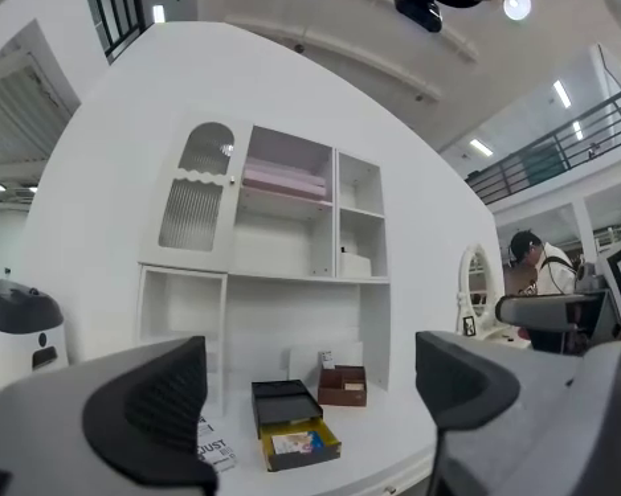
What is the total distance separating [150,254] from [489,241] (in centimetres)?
283.9

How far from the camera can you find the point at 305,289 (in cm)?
100.9

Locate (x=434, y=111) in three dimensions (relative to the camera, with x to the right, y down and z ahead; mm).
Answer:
(3734, -4113, 4684)

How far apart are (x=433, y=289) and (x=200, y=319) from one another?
146.5 cm

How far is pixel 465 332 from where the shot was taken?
1262 millimetres

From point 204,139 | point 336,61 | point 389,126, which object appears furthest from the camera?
point 336,61

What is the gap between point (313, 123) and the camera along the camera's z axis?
1246 mm

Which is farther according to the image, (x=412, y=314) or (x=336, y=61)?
(x=336, y=61)

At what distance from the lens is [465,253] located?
1.536 m

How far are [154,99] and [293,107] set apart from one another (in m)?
0.947

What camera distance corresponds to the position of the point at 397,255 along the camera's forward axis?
1228 mm

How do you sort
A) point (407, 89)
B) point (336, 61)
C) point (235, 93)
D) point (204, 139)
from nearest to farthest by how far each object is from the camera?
1. point (204, 139)
2. point (235, 93)
3. point (336, 61)
4. point (407, 89)

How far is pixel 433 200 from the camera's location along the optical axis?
1509mm

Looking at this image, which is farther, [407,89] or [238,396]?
[407,89]

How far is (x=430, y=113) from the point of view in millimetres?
4626

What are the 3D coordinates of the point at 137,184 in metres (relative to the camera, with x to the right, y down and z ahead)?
(-0.905, -0.325, 0.827)

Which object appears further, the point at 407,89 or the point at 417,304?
the point at 407,89

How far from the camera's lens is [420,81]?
13.236 ft

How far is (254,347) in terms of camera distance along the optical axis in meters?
0.873

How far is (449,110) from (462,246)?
5.588 m

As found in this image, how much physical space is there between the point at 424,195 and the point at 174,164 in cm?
167.2

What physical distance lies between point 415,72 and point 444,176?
472.3cm

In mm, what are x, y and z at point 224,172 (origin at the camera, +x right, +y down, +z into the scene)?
(-319, -278, 680)
